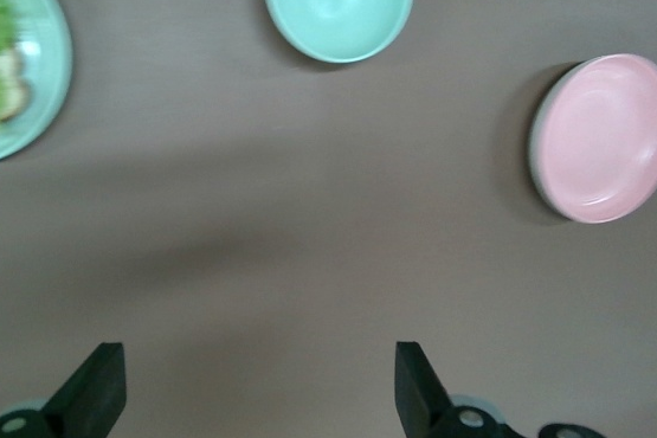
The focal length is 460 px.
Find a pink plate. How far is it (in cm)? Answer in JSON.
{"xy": [598, 135], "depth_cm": 54.9}
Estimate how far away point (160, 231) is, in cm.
45.8
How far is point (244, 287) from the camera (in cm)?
48.9
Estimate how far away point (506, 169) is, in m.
0.539
